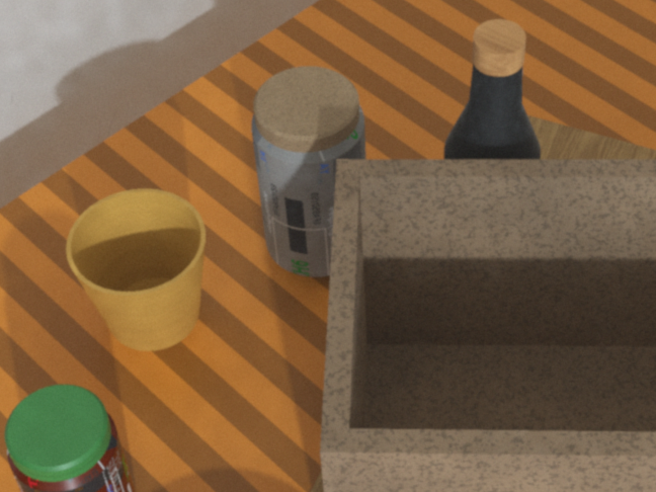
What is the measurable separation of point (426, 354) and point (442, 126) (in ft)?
0.72

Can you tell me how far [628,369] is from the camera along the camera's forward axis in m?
0.91

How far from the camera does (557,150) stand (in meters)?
1.04

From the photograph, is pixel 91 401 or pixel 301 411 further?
pixel 301 411

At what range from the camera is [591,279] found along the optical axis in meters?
0.86

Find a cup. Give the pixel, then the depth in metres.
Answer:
[141,258], 0.962 metres

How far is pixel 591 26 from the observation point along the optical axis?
3.704 ft

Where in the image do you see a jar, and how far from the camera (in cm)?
[304,161], 87.7 cm

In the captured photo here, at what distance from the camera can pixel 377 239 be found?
33.20 inches

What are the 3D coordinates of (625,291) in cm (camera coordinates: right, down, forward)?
(18.9, 2.9, 87.1)

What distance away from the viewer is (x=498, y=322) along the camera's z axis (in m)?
0.90

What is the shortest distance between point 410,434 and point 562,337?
0.840 ft

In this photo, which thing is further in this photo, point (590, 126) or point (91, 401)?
point (590, 126)

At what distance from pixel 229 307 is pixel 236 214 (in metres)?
0.09

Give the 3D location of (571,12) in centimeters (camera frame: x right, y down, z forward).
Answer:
(20.3, -19.5, 114.1)

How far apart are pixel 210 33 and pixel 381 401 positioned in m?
0.50

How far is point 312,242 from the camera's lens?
93.7cm

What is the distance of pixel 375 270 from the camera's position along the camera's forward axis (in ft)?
2.84
